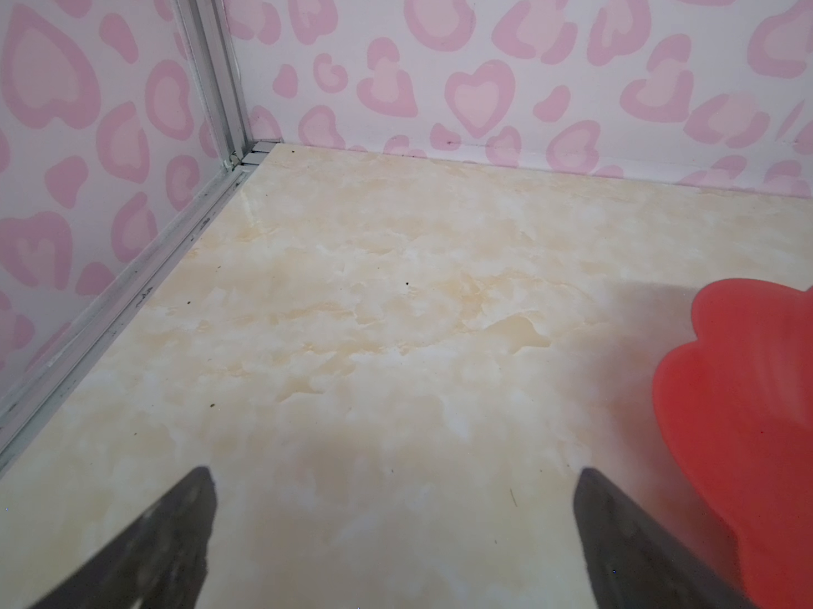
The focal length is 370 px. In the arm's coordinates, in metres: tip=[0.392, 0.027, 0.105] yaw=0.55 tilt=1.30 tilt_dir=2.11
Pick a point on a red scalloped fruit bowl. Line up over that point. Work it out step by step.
Red scalloped fruit bowl: at (794, 402)
Going straight down, the gripper lands at: (383, 583)
Error right in the image: about 0.235 m
Error up in the image: about 0.074 m
Image right, in the arm's axes = (cos(yaw), sin(yaw)) = (cos(0.55), sin(0.55)) = (0.853, 0.523)
Image up, in the arm's axes = (-sin(yaw), cos(yaw)) = (-0.523, 0.853)
Move = error right * image right + error up * image up = 0.235 * (0.853, 0.523) + 0.074 * (-0.523, 0.853) = (0.162, 0.186) m
New position = tip + move = (0.392, 0.027) + (0.162, 0.186) = (0.554, 0.213) m
Length of the move = sqrt(0.162^2 + 0.186^2) = 0.247 m
Lined up before moving (within 0.02 m)? 0.247 >= 0.02, so no
